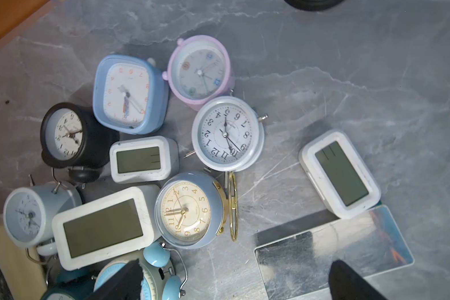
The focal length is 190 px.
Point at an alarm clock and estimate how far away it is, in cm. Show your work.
Location: (131, 90)
Edges: (93, 90), (167, 100)
Size in pixels = √((167 − 93)² + (100 − 90)²) = 75 px
Actual size ≈ 10.0 cm
Distance = focal length × actual size ÷ size in pixels = 190 × 10.0 ÷ 75 = 25.3 cm
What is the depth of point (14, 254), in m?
0.279
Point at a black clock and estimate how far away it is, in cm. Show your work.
Location: (76, 141)
Edges: (59, 168), (92, 110)
Size in pixels = √((92 − 59)² + (168 − 110)²) = 67 px
Actual size ≈ 8.6 cm
Distance = focal length × actual size ÷ size in pixels = 190 × 8.6 ÷ 67 = 24.4 cm
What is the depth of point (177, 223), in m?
0.231
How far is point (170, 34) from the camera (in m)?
0.292
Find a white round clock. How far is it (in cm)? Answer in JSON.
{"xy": [227, 128], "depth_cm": 23.1}
